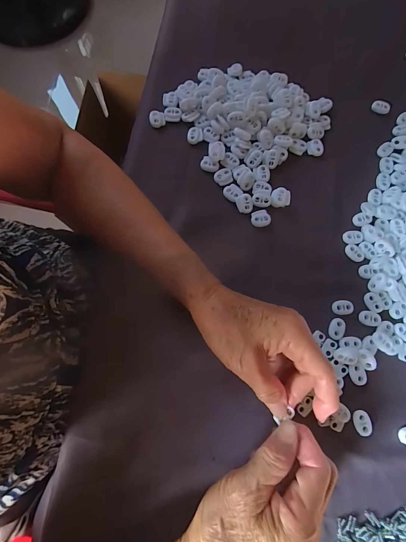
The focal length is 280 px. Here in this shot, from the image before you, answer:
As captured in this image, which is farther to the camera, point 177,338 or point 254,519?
point 177,338

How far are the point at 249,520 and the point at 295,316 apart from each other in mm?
142

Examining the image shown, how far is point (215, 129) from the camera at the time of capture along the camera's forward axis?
1.151 feet

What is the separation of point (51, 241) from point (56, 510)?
0.274 meters

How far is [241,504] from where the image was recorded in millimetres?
195

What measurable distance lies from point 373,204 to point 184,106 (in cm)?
25.6

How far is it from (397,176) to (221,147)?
21.5 cm

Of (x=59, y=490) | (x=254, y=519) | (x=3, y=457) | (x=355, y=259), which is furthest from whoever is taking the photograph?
(x=355, y=259)

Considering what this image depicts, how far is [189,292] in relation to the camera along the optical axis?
0.239m

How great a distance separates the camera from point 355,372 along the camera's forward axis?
286mm

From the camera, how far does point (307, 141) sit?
35.2cm

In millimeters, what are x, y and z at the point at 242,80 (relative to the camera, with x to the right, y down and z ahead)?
(52, -247, 367)

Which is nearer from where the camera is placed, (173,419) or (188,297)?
(188,297)

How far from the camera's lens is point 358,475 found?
26.6 centimetres

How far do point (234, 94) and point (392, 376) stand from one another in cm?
36.8

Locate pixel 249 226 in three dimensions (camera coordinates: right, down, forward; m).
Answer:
(0.053, -0.051, 0.325)

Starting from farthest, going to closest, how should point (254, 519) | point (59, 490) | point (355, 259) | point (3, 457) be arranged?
1. point (355, 259)
2. point (59, 490)
3. point (3, 457)
4. point (254, 519)

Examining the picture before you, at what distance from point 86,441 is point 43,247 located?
0.224 metres

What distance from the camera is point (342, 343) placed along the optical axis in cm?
29.3

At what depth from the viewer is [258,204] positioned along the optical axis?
1.081 ft

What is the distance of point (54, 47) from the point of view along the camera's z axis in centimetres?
115.3

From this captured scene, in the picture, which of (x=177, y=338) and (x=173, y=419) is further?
(x=177, y=338)

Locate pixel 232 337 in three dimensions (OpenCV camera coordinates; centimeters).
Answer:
(2.3, 5.1, 21.9)
